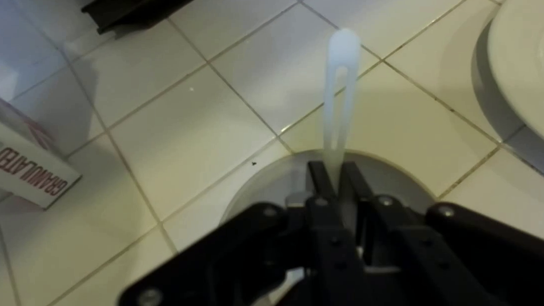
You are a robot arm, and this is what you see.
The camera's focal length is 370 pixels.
Q1. How far from the camera would you say the spot at [319, 119] is (centimeters)? Just the number.
A1. 29.6

Q2. Is the spot at [438, 52] farther from the camera than the white spoon located at [343, 57], or is it the other way around?
A2. spot at [438, 52]

Q3. I'm trying to figure out how much farther back the spot at [266, 71] is than the spot at [72, 231]. Any idea (centimeters)? Just the number.
A3. 4.5

Q4. depth from camera for the spot at [312, 23]
(in centimeters) Just the number.
A4. 35.0

Q5. Is the spot at [71, 144] in excess of 80cm from the lens?
A5. No

Q6. How far away from the viewer does the spot at [497, 232] sit (centimeters)? Just the number.
A6. 11.1

